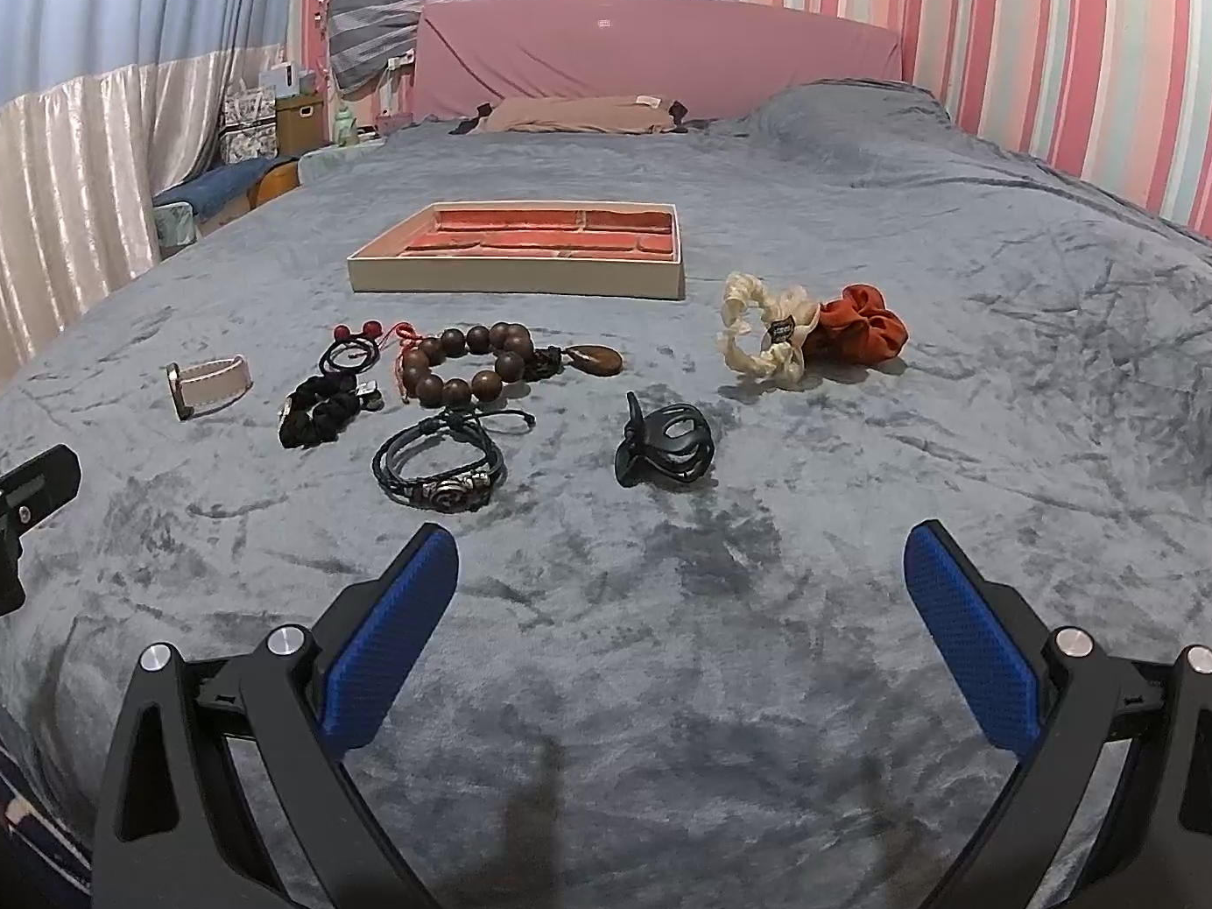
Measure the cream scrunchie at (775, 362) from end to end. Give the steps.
Actual size ≈ 5.9 cm
Edges: (754, 377), (773, 295)
Size in pixels = sqrt((773 - 754)^2 + (377 - 295)^2) = 84 px
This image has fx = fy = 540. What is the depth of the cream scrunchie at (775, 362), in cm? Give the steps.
Depth = focal length * actual size / size in pixels = 540 * 5.9 / 84 = 37.9 cm
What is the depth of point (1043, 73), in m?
1.11
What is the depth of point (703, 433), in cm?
28.4
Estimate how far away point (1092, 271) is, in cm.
47.5
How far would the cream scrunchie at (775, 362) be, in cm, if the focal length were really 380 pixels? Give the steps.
Depth = focal length * actual size / size in pixels = 380 * 5.9 / 84 = 26.7 cm
